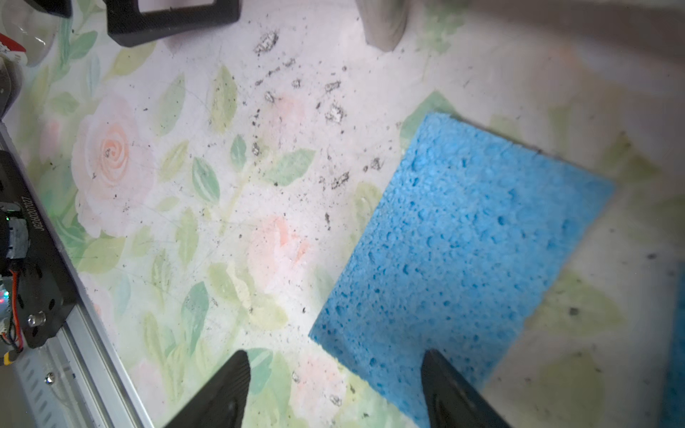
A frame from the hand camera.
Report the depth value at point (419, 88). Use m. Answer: Roughly 0.125 metres from the viewpoint.
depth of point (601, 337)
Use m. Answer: The camera is 0.098 metres from point (601, 337).
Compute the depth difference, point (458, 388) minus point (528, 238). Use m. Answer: Close to -0.025 metres.
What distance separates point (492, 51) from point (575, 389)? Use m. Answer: It comes to 0.145 metres.
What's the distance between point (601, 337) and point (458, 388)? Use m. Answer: My estimate is 0.077 metres.
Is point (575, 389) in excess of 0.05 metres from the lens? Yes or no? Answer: Yes
